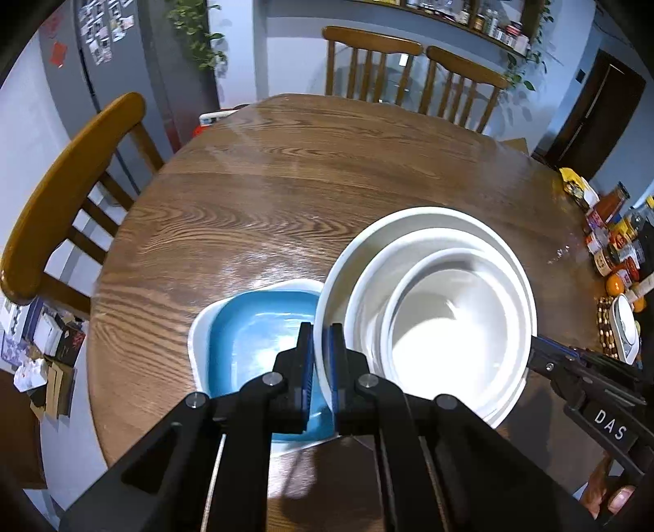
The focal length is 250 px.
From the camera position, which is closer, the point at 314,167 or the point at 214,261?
the point at 214,261

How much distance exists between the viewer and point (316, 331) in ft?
0.372

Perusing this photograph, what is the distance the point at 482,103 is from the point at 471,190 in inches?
43.71

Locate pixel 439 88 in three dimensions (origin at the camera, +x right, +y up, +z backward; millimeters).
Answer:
(541, 873, -906)

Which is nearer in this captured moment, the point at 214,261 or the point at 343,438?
the point at 343,438

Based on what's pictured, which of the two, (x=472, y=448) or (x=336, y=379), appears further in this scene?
(x=336, y=379)

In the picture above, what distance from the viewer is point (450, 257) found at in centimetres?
12.6

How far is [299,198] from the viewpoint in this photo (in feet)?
1.044

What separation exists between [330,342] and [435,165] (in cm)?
39.9

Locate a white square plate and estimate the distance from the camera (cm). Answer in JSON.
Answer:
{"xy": [195, 340], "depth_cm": 19.5}

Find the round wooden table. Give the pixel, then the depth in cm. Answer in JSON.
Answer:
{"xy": [286, 184], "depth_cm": 33.0}

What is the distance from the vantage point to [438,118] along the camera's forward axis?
49.8 cm

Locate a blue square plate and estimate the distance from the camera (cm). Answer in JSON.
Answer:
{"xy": [254, 340], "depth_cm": 21.3}

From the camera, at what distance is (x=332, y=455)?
0.177 m

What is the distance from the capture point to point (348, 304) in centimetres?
12.6

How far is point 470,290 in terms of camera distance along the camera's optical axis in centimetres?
13.6

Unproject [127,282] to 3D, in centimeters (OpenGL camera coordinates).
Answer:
(-25.0, -1.9, -23.7)

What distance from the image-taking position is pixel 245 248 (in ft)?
0.902

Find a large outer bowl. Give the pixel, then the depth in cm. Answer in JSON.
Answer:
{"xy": [360, 254], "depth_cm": 12.8}

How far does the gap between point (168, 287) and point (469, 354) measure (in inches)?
11.46

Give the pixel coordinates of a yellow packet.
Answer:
[574,184]

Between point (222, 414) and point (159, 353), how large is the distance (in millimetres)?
204
